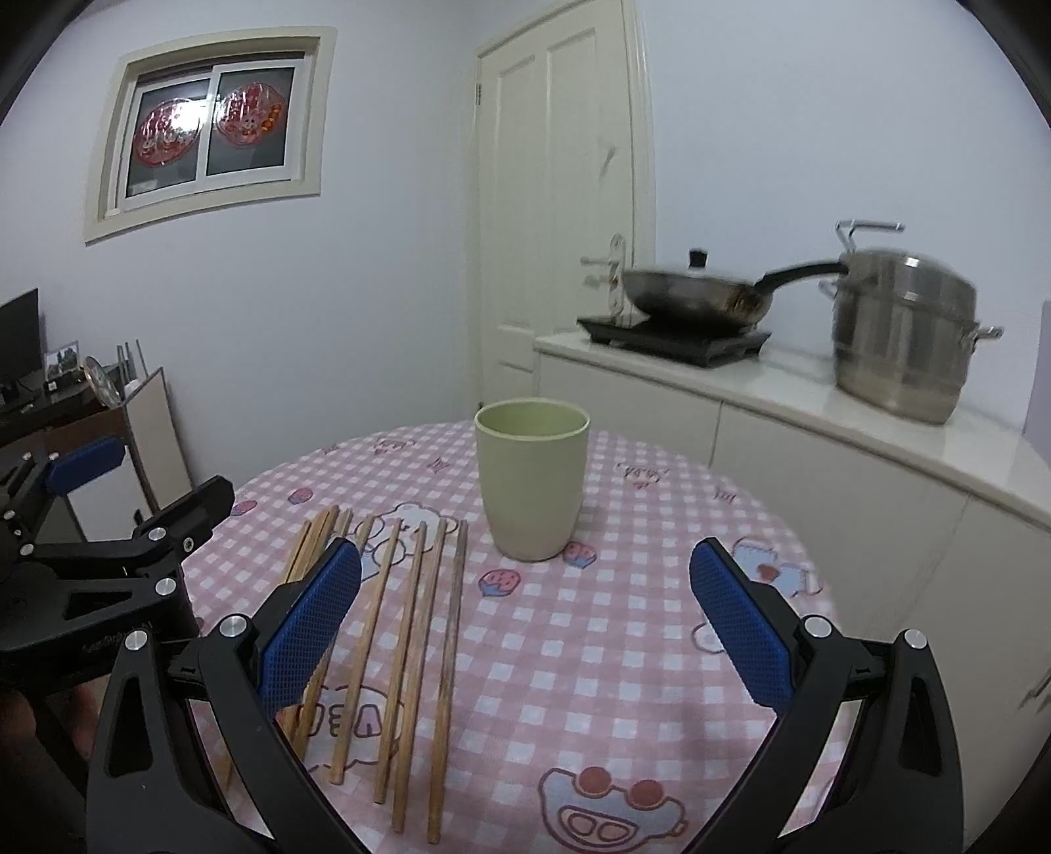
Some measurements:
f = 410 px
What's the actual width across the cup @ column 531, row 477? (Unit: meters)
0.071m.
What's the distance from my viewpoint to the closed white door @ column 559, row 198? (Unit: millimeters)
1217mm.
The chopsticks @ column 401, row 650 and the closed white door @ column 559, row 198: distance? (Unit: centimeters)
137.5cm.
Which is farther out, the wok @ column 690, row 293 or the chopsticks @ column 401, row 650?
The wok.
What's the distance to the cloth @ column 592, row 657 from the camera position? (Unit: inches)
8.0in.
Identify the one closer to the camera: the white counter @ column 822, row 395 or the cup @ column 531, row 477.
The cup.
